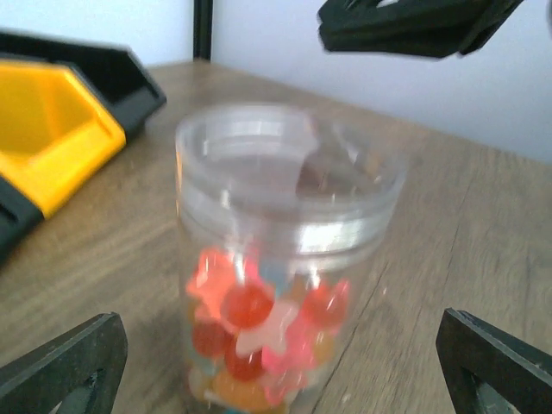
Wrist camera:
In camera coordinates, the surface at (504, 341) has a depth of 7.1 cm.
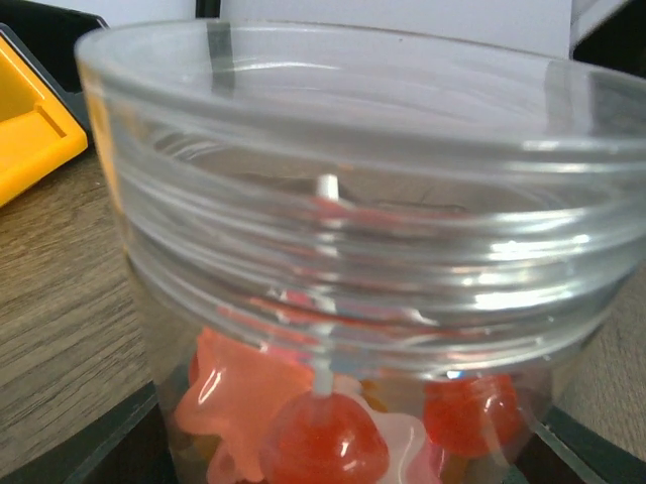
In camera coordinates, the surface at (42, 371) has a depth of 13.7 cm.
